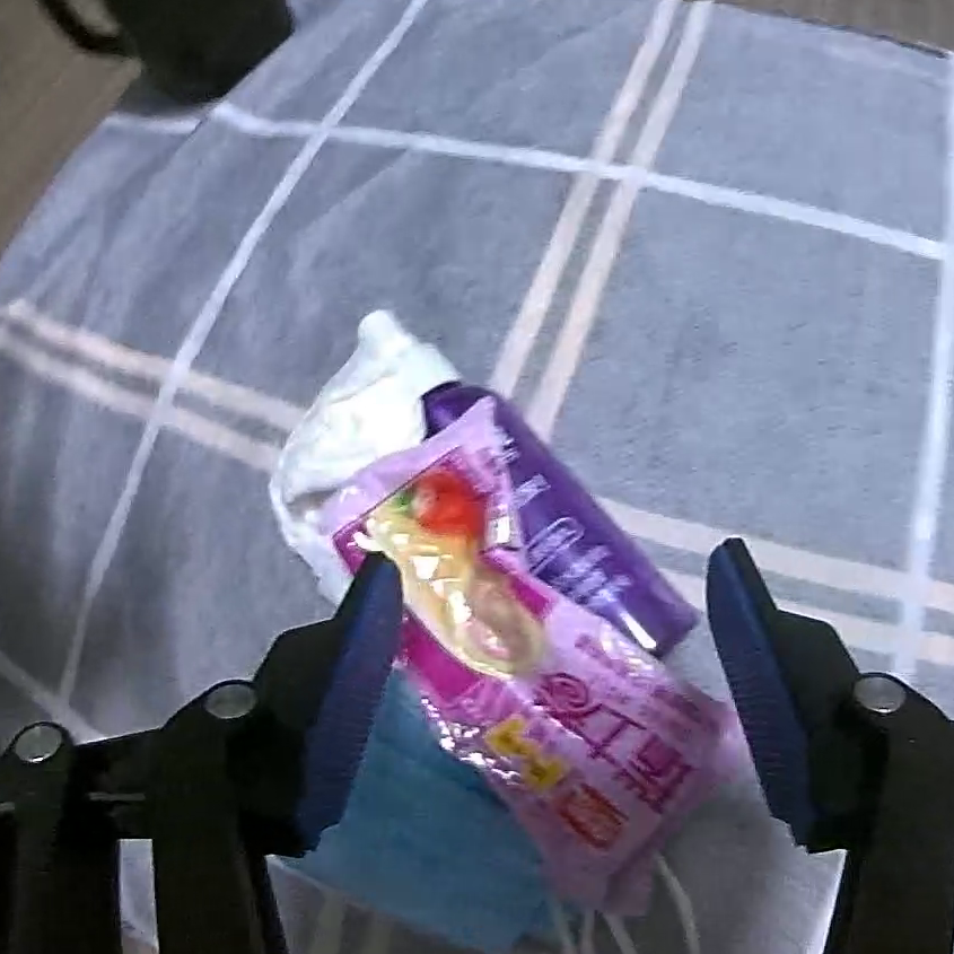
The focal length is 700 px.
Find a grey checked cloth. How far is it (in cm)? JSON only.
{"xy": [784, 324], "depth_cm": 20.7}
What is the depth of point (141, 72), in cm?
30.1
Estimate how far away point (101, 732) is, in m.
0.167
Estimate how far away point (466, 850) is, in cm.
13.2
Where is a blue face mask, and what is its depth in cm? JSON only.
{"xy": [434, 843], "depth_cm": 13.2}
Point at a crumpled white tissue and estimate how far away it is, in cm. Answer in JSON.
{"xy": [360, 426], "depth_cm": 17.4}
